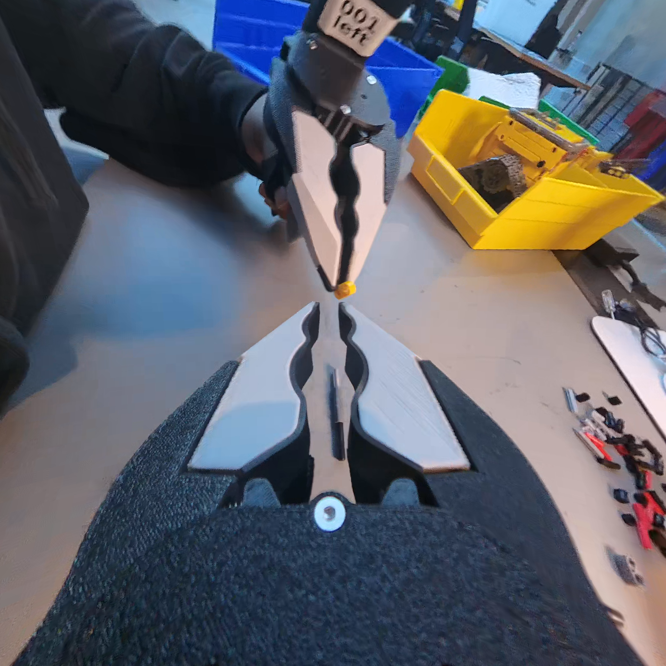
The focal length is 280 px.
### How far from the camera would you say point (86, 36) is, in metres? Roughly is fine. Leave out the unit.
0.22

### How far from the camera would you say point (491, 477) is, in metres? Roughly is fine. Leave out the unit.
0.06

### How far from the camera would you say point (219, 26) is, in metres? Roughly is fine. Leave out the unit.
0.36

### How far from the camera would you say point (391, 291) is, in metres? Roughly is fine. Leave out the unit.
0.28

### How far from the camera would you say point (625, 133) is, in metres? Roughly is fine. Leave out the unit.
3.58

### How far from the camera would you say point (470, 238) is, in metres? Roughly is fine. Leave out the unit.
0.36

